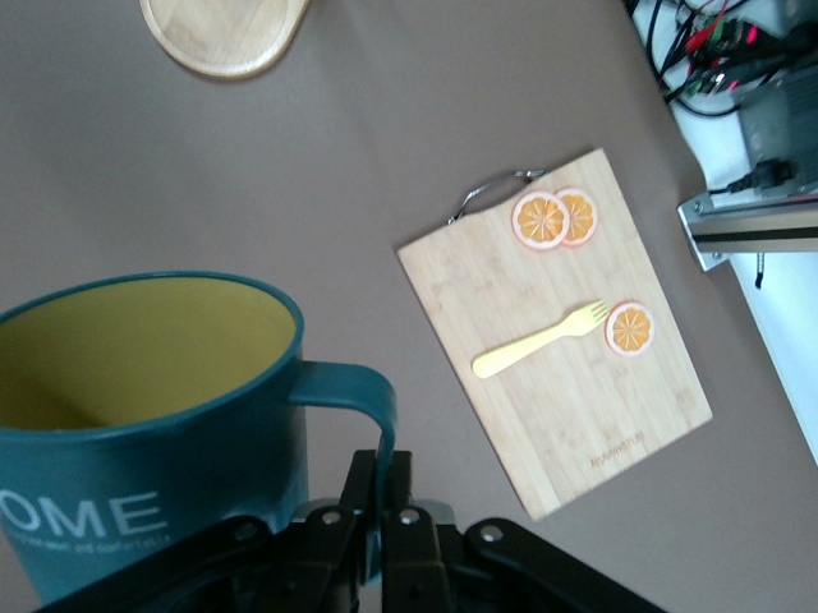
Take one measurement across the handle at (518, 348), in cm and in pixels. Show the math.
Real size: about 10.2 cm
Endpoints: (475, 371), (561, 327)
Size in the image = sqrt((561 - 475)^2 + (371 - 327)^2) = 97 px
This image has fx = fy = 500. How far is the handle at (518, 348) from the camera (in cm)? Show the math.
Depth = focal length * real size / size in the image = 500 * 10.2 / 97 = 52.6 cm
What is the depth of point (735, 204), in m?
0.502
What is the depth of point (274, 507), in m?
0.127
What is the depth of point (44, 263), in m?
0.456
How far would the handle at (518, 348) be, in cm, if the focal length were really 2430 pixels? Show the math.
Depth = focal length * real size / size in the image = 2430 * 10.2 / 97 = 255.5 cm
